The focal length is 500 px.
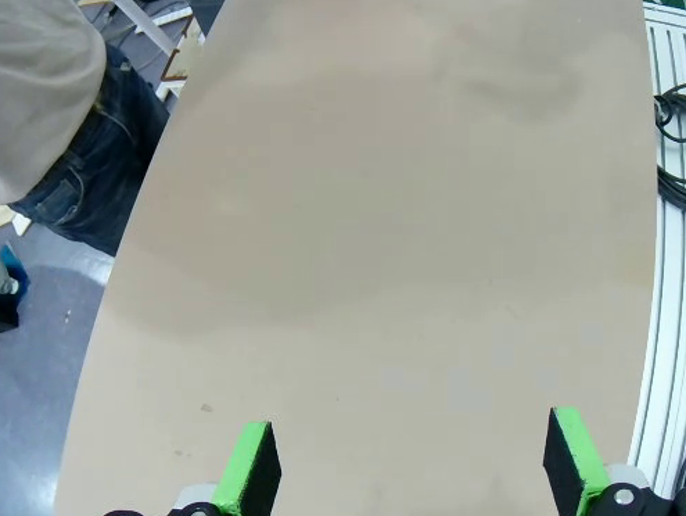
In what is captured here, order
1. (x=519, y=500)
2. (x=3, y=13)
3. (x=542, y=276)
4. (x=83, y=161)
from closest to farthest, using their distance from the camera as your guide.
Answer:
(x=519, y=500) < (x=542, y=276) < (x=3, y=13) < (x=83, y=161)

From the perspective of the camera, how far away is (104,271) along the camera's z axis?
1657mm

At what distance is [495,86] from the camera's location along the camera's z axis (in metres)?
0.511

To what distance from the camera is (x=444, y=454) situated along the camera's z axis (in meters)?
0.411

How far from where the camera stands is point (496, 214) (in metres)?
0.467

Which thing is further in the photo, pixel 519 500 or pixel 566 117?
pixel 566 117

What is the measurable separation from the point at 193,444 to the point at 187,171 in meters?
0.317

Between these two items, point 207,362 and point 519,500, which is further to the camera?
point 207,362

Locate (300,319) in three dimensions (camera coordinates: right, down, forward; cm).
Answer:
(-4.2, 6.0, 48.6)

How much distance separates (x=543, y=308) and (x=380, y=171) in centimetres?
21.5

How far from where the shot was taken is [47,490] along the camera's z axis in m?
1.435

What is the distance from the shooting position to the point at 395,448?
423 mm

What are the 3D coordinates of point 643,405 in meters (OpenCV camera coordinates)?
(0.348, 0.171, 0.491)

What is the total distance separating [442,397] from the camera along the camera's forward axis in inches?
16.82

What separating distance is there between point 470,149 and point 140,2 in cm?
213.4

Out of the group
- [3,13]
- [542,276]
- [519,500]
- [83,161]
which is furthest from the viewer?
[83,161]

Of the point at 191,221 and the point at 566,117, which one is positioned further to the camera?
the point at 191,221

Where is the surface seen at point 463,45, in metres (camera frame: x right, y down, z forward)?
(0.139, -0.249, 0.539)

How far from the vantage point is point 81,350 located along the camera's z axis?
1.575m

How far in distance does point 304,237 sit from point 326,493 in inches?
9.94

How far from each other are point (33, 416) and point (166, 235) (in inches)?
58.64

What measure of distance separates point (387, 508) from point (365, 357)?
14.1 centimetres

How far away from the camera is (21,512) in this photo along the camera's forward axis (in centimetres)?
143.6
